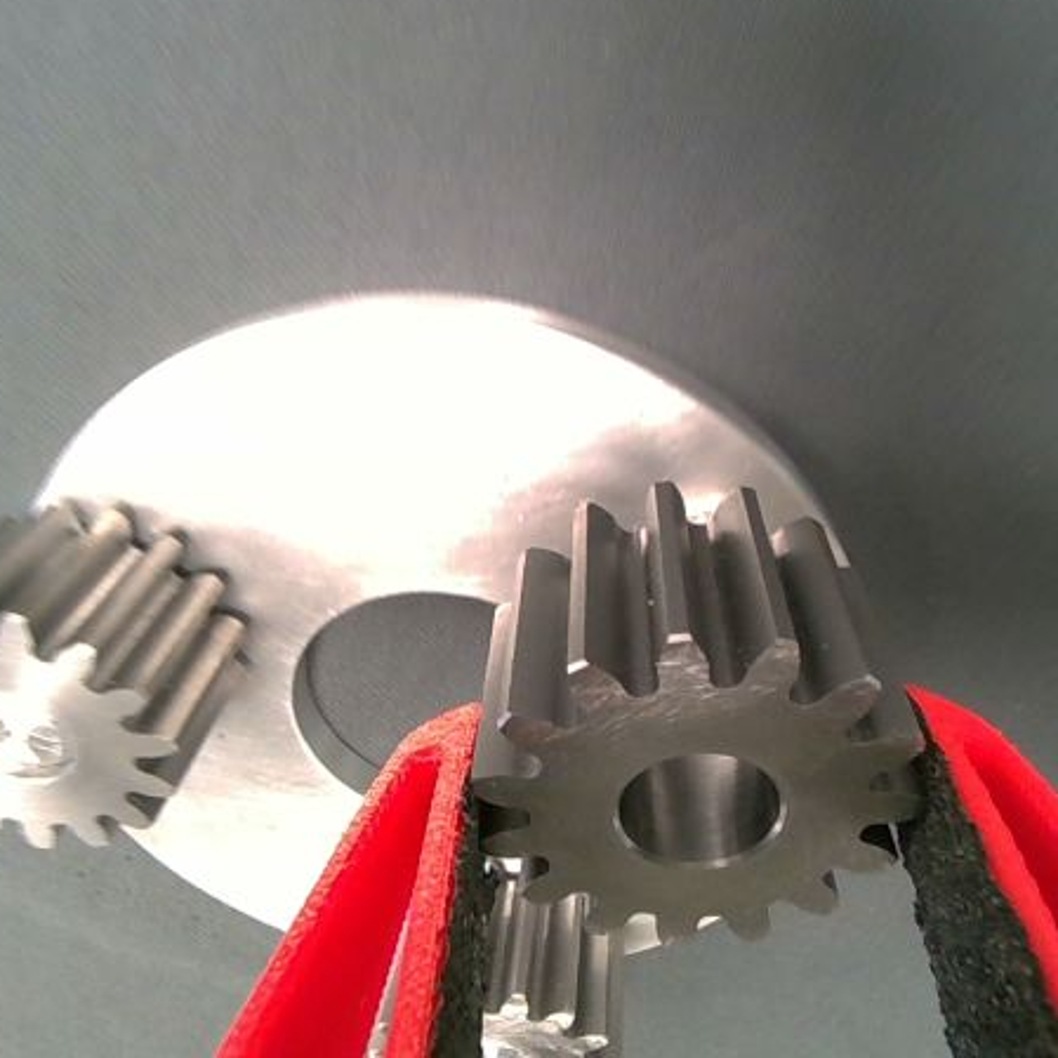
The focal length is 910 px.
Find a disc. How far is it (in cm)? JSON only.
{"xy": [356, 451], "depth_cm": 12.5}
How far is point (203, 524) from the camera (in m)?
0.131
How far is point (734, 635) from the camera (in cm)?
8.0
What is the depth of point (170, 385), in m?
0.122
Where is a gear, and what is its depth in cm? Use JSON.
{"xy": [696, 750], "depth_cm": 8.0}
